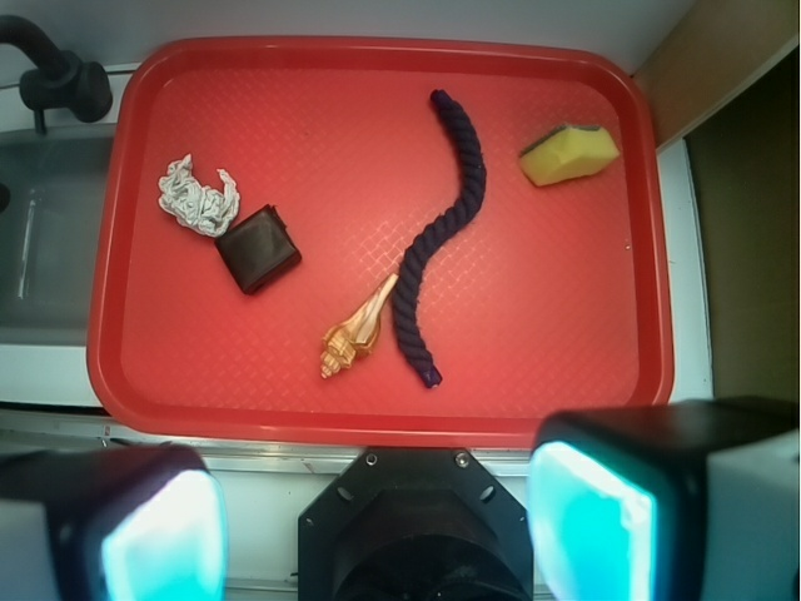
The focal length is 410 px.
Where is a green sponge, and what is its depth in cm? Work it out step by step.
Position in the image: (570, 153)
Edge pixels: (520, 163), (615, 142)
Apparent size = √((615 - 520)² + (163 - 142)²) = 97 px
Actual size ≈ 7.0 cm
Depth = focal length · actual size / apparent size = 410 · 7.0 / 97 = 29.6 cm
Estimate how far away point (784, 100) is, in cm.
23.3
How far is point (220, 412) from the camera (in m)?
0.285
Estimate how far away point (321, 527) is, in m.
0.264
